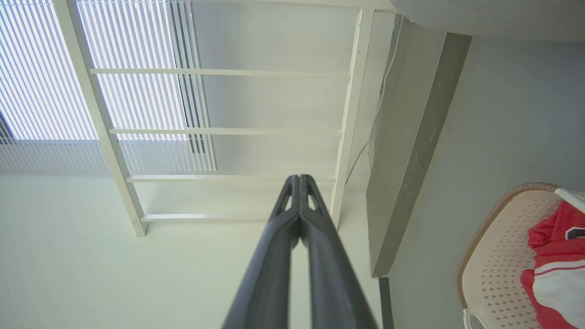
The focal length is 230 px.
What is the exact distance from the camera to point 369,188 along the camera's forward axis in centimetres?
94.7

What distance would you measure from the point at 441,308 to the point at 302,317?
48.5cm

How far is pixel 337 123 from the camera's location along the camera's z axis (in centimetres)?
97.3

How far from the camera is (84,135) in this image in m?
1.01

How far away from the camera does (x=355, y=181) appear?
1016 millimetres

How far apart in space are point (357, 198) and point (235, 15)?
862 mm

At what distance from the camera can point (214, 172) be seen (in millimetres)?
1031

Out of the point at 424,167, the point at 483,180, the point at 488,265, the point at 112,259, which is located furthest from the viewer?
the point at 112,259

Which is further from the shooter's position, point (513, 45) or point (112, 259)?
point (112, 259)

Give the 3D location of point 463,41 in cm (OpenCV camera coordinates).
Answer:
(39.8, -28.4, 50.3)

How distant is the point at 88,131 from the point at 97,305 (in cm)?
74.4

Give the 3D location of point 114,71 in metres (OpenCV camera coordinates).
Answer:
(-0.534, -0.278, 0.657)

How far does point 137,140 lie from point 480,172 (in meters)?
1.20

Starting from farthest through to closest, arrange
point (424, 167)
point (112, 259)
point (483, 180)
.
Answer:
point (112, 259), point (424, 167), point (483, 180)

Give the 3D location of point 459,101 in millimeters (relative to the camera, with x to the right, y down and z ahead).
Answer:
(419, -155, 549)

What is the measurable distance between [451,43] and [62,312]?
1.56 metres

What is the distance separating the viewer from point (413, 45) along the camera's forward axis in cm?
62.4

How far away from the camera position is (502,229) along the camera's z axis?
1.095 ft

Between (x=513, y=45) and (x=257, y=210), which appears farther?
(x=257, y=210)

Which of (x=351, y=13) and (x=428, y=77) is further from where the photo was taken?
(x=351, y=13)

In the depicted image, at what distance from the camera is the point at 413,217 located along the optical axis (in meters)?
0.75

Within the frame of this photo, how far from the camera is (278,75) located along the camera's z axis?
0.66 meters

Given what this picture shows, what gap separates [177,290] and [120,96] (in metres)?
0.76
